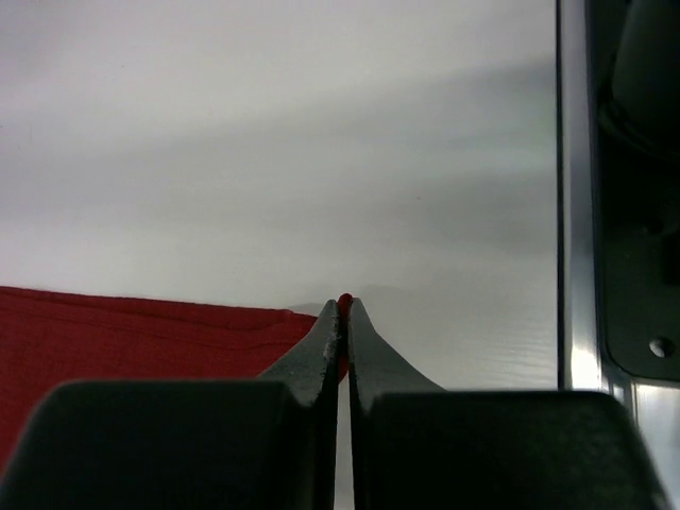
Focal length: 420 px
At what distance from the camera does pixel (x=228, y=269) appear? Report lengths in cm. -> Approx. 20.9 cm.
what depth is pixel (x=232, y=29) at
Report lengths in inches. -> Approx. 10.9 in.
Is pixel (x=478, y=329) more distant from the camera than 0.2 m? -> No.
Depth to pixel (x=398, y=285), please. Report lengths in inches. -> Approx. 6.8 in.
